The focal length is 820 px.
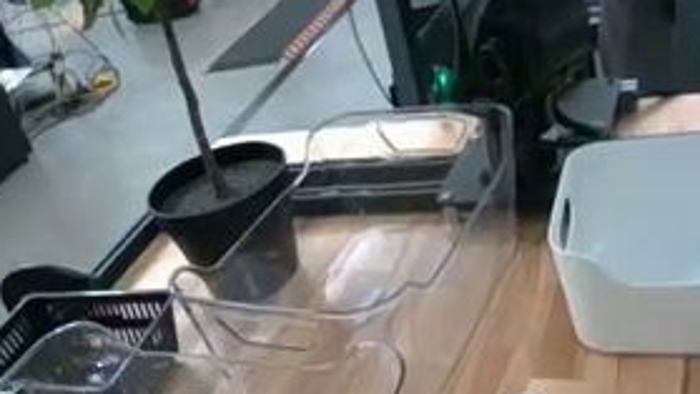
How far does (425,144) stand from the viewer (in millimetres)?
837

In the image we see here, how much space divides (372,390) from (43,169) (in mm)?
3376

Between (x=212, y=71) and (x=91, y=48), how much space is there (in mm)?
1141

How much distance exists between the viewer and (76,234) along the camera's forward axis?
2.93 m

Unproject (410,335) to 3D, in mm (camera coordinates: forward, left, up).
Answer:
(598, -44, -102)

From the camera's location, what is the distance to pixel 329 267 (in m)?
0.71

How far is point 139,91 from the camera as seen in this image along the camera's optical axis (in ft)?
13.82

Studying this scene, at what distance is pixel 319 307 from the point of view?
25.86 inches

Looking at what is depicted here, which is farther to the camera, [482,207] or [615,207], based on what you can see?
[482,207]

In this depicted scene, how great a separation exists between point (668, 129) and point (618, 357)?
270mm

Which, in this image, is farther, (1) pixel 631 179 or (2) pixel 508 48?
(2) pixel 508 48

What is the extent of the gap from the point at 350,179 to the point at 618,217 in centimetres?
28.7

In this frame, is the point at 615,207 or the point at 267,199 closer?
the point at 615,207

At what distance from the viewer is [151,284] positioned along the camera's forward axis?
751 mm

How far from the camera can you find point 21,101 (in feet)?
13.97

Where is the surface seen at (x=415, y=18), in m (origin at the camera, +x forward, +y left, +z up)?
(1.929, -0.144, 0.400)

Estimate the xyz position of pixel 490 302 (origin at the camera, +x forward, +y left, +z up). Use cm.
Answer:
(60.8, -10.3, -7.9)

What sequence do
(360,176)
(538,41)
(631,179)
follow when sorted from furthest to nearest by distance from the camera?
(360,176) > (538,41) > (631,179)

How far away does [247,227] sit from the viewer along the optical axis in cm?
65.9

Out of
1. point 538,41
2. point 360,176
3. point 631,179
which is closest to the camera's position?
point 631,179

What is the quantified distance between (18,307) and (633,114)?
1.862ft

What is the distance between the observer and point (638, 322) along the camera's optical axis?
1.674 feet

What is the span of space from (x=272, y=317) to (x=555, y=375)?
24.0 centimetres
